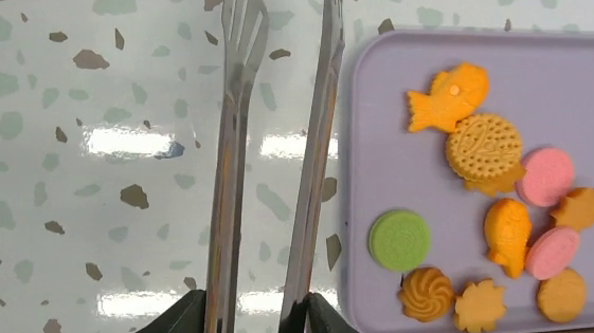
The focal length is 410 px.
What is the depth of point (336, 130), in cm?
28.5
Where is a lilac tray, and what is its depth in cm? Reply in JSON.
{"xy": [550, 80], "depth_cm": 29.9}
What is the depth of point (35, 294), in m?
0.28
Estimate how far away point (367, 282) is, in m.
0.31
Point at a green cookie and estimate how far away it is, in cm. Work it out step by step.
Position in the image: (401, 234)
Edge pixels: (369, 241), (431, 241)
Size in the image = 431 - 369 = 62 px
True size ≈ 4.7 cm
Depth = focal length × true size / size in the image = 410 × 4.7 / 62 = 31.1 cm
